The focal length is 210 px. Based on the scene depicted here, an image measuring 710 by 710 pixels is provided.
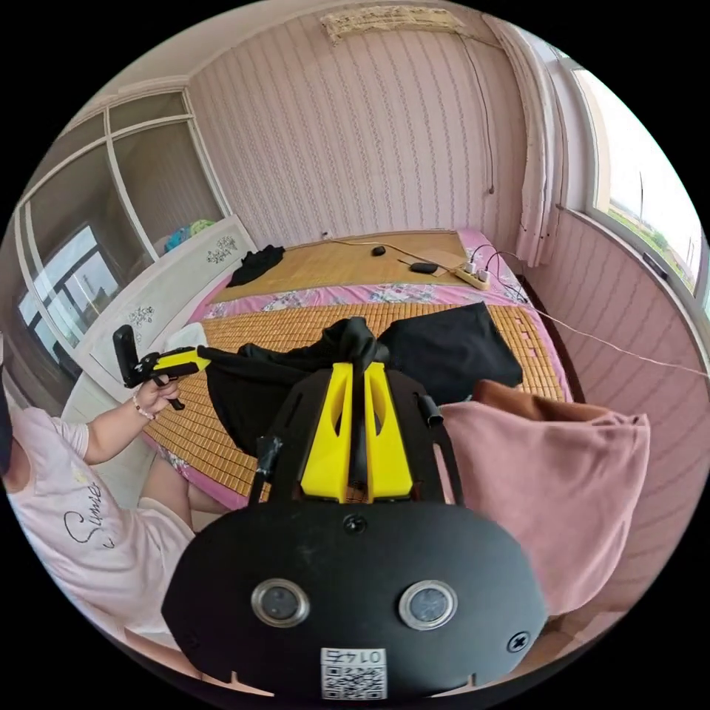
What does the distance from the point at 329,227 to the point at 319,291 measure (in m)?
0.93

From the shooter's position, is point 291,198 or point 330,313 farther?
point 291,198

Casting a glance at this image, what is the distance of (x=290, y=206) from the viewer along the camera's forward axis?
1.43 meters

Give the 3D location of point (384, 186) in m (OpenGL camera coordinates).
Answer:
(0.204, 1.291, -1.193)

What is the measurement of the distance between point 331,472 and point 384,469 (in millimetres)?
18

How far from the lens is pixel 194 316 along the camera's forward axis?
125.7 cm

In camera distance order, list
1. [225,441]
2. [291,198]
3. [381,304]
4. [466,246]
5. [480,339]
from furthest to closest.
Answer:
[291,198], [466,246], [381,304], [225,441], [480,339]

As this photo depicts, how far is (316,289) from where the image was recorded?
1039 mm

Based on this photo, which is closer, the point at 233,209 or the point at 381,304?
the point at 381,304

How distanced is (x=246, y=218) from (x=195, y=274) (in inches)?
30.13

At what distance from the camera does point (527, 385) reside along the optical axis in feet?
1.54

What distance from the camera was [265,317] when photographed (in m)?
0.98

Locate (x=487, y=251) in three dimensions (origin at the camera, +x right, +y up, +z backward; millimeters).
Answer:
(779, 664, -1002)

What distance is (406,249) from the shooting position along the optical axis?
45.68 inches

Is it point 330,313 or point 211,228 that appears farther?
point 211,228

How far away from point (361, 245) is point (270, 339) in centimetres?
97.4

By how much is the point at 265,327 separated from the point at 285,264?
769mm

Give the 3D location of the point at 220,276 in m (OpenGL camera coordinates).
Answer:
(-1.163, 0.733, -1.457)

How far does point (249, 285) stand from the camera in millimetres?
1325

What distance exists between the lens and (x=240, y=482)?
47.6cm

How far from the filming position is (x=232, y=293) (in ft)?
4.37

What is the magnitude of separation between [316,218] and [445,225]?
105.2 cm

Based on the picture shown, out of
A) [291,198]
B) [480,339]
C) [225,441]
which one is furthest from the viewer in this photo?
[291,198]
